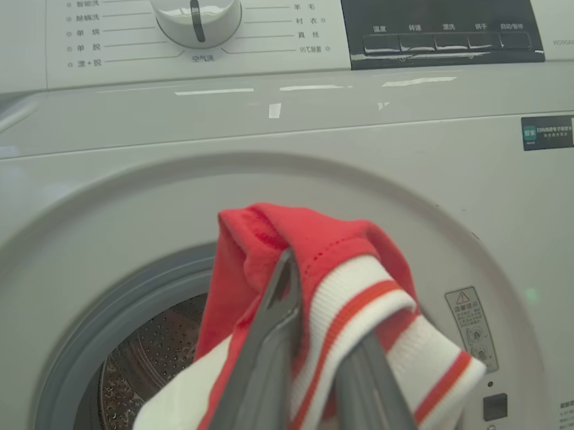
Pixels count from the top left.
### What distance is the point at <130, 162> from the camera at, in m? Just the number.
0.20

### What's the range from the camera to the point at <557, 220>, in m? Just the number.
0.23

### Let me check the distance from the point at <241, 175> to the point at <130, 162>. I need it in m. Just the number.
0.06

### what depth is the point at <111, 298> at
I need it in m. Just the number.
0.21

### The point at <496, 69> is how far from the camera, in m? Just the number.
0.23

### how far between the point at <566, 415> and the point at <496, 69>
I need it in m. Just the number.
0.26

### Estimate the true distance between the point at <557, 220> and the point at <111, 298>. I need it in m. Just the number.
0.31

